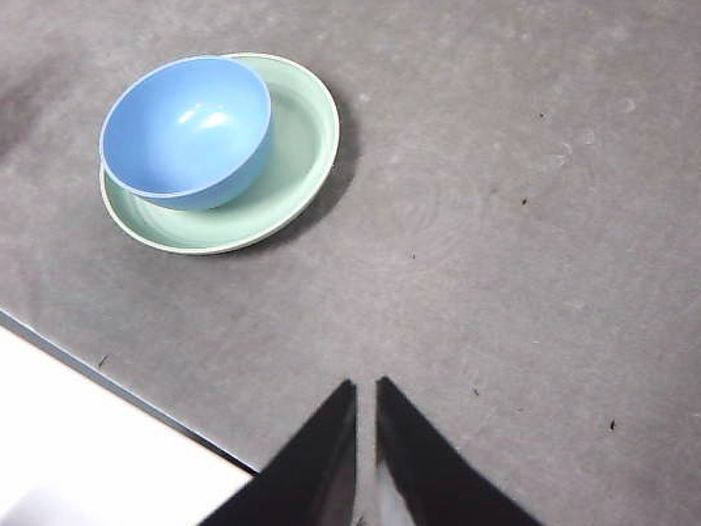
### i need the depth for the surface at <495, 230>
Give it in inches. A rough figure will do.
17 inches.

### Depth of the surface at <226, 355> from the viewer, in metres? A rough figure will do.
0.42 metres.

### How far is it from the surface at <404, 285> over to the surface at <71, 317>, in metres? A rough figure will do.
0.26 metres.

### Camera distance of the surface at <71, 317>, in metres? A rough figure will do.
0.46 metres.

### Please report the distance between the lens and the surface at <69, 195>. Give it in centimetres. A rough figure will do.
51 centimetres.

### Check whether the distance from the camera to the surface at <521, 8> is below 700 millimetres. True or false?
True.

